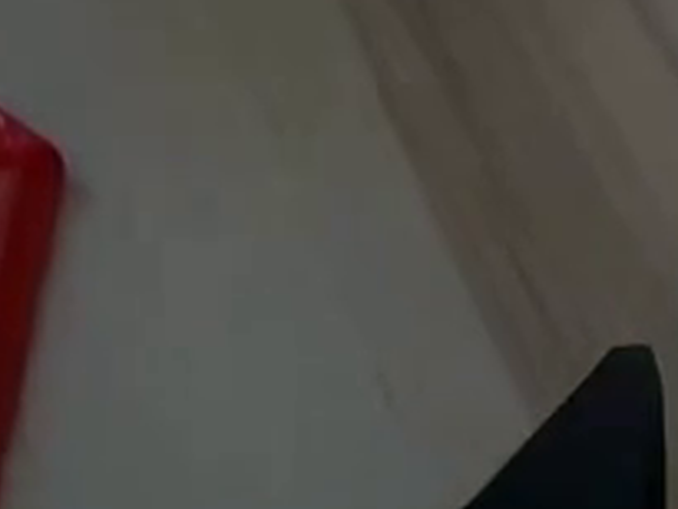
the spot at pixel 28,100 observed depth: 202 millimeters
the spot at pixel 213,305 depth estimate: 179 millimeters
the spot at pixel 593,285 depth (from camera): 168 millimeters
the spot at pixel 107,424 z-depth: 174 millimeters
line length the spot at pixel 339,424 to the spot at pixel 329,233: 32 millimeters
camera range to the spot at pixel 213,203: 187 millimeters
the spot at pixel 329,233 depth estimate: 181 millimeters
